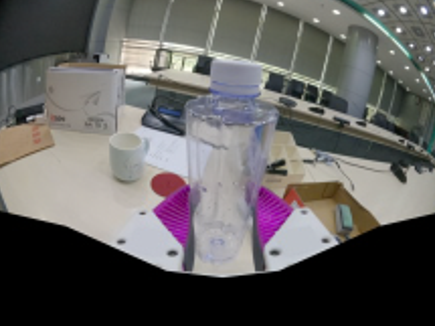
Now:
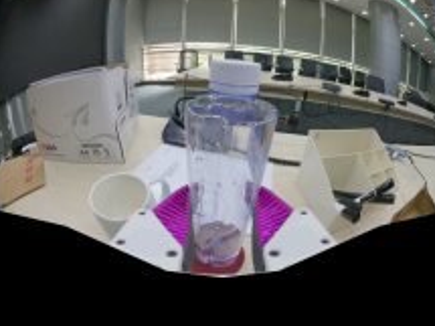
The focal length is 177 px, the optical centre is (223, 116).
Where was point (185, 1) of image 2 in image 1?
[170, 1]
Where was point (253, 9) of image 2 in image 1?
[233, 19]
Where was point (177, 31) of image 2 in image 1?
[157, 29]
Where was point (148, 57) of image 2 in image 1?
[126, 50]
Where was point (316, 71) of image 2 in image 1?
[283, 86]
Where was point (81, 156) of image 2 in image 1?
[85, 127]
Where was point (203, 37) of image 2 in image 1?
[180, 39]
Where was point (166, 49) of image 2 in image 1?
[144, 45]
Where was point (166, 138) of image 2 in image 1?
[145, 123]
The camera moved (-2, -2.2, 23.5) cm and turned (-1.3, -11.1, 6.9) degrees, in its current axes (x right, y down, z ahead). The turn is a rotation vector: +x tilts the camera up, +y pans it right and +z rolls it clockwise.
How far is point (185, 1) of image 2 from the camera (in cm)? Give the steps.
Same point in image 1: (170, 1)
Lens distortion: too large to triangulate
Depth: about 411.0 cm
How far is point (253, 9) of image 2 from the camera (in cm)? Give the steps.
Same point in image 1: (233, 19)
Lens distortion: too large to triangulate
Depth: about 418.5 cm
